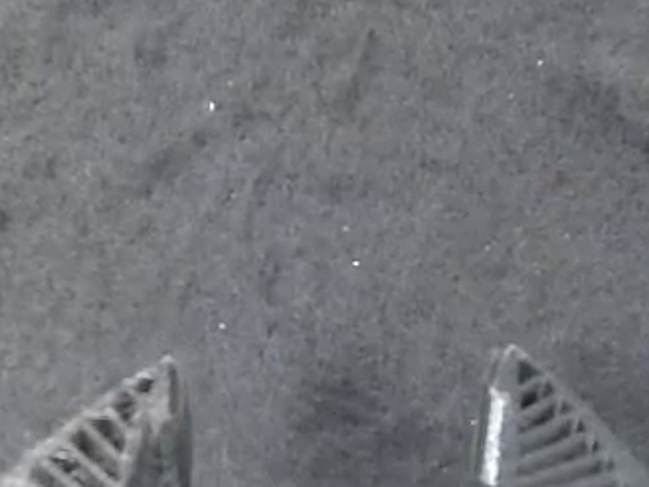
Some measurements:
Prompt: Is the point at (376, 472) out past 30 cm from the camera?
Response: no

Prompt: What distance is there between the point at (598, 196) and the point at (333, 82)?
Response: Around 5 cm, point to point.

Prompt: camera to the point at (226, 125) distance pls
Response: Estimated at 16 cm.

Prompt: Determine whether the point at (333, 82) is located at a distance greater than 21 cm from the camera.
Response: no

Prompt: i need the depth for the point at (598, 196)
Response: Looks like 16 cm.

